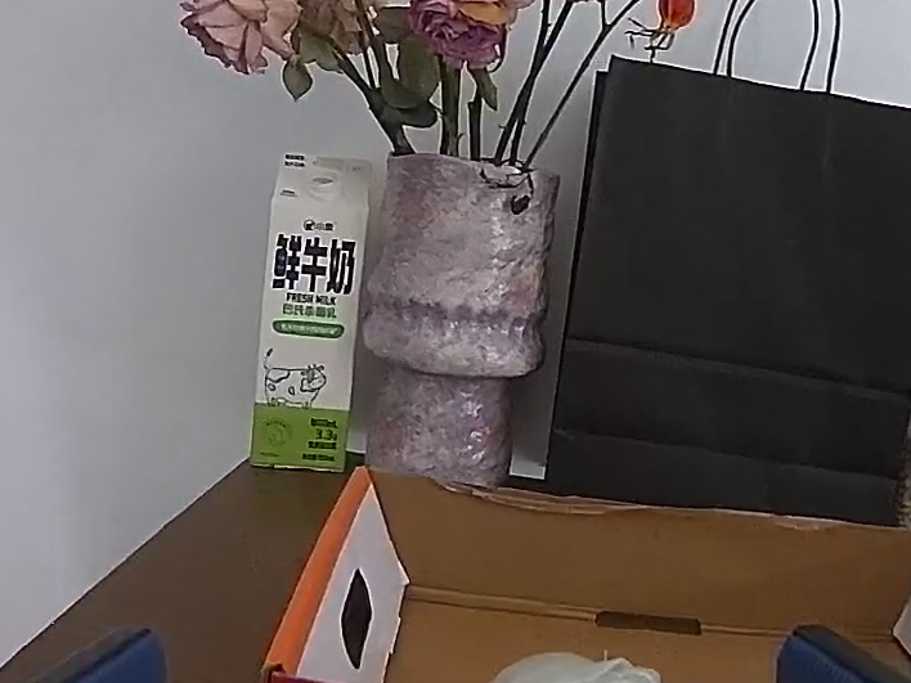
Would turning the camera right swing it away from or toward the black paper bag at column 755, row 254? toward
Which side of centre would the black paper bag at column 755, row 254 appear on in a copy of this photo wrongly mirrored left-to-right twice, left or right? right
